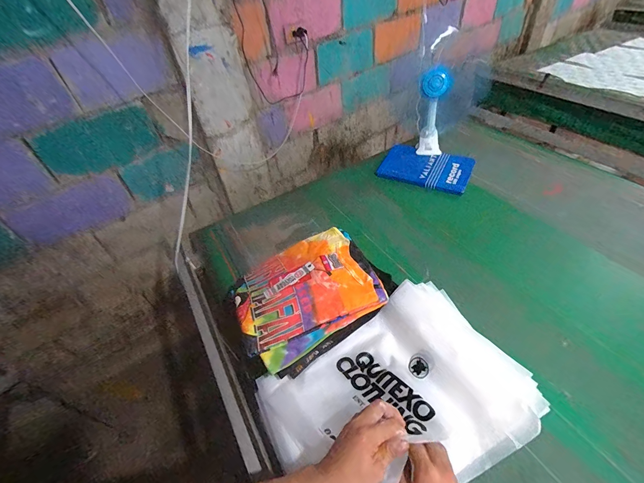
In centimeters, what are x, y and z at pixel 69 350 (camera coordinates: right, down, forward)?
(-128.1, 55.0, 155.3)

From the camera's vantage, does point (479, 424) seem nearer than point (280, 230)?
Yes

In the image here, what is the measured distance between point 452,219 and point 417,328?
44.9 centimetres

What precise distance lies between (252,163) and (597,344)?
4.794 feet

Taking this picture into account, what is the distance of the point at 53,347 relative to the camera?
151.5cm

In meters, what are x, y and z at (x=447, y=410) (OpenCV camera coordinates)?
(0.207, 0.280, 0.508)

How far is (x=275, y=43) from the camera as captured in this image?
1.538 meters

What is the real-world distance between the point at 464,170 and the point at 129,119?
129.3 cm

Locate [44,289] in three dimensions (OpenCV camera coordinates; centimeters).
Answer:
(-123.3, 21.2, 136.5)

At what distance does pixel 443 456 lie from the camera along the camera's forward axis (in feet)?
1.317

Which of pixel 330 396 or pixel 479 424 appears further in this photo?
pixel 330 396

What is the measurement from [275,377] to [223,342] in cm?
18.5

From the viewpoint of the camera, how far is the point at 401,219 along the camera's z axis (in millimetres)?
940

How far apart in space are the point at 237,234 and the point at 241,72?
949 millimetres

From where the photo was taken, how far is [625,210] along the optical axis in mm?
860

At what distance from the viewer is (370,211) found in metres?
0.967

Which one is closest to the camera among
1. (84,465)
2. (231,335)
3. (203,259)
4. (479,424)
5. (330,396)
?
(479,424)

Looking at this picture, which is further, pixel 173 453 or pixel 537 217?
pixel 173 453

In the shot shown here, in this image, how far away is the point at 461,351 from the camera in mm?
536

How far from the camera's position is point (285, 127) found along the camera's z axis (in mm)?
1716

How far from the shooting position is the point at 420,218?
36.91 inches

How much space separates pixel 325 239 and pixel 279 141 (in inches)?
46.92

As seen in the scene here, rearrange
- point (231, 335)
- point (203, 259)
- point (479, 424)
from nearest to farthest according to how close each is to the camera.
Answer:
point (479, 424), point (231, 335), point (203, 259)
